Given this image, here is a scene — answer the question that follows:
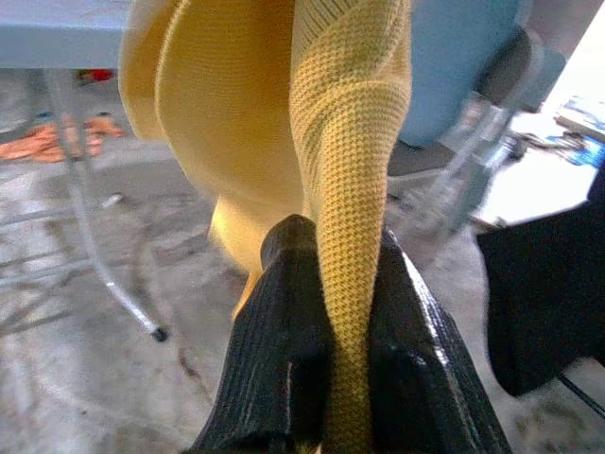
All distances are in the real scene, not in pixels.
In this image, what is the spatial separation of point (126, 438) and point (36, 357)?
282mm

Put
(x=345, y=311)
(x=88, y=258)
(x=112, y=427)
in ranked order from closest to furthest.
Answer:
(x=345, y=311) < (x=112, y=427) < (x=88, y=258)

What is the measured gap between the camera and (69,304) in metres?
0.956

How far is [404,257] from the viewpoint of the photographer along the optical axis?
2.62 inches

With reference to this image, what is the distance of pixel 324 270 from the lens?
2.45 inches

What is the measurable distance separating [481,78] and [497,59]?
0.053m

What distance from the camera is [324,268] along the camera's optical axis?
0.204 ft

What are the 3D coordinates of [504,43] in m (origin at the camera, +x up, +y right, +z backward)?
(0.411, 0.465, -0.882)

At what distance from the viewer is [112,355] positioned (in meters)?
0.878

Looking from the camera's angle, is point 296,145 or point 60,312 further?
point 60,312

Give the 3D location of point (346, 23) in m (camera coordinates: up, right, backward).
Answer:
(0.032, 0.007, -0.062)

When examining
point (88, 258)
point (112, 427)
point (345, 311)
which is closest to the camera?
point (345, 311)

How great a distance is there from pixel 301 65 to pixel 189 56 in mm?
30

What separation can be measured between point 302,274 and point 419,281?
0.063 feet

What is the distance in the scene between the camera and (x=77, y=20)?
41.2 cm

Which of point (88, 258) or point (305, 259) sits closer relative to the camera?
point (305, 259)

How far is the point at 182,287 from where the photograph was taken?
41.47 inches

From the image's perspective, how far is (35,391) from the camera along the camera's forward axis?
804 millimetres

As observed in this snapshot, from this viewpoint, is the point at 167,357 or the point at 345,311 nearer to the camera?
the point at 345,311

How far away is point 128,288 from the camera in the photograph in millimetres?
1019

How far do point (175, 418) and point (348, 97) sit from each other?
2.978 ft

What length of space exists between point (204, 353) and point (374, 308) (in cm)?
94.2

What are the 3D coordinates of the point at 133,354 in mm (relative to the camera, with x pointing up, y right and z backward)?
(-306, -389, -888)
